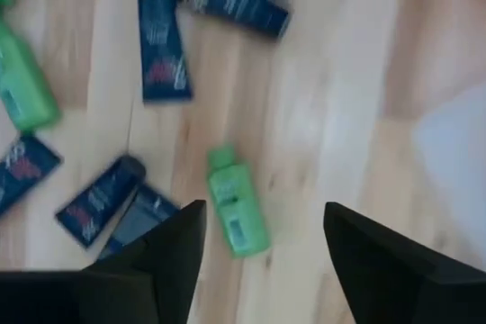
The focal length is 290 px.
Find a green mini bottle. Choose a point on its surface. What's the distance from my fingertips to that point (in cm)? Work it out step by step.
Where the fingertips would meet: at (266, 213), depth ≈ 10.9 cm
Green mini bottle: at (232, 190), depth ≈ 25.3 cm
Ahead = object depth − fingertip depth = 25.3 − 10.9 = 14.4 cm
Right of the fingertips ≈ -1.5 cm
Down from the fingertips ≈ 0.5 cm
Total distance = √(ahead² + right² + down²) = √(14.4² + (-1.5)² + 0.5²) = 14.5 cm
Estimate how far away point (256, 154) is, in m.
0.270
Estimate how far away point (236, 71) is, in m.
0.262
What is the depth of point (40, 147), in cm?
27.2
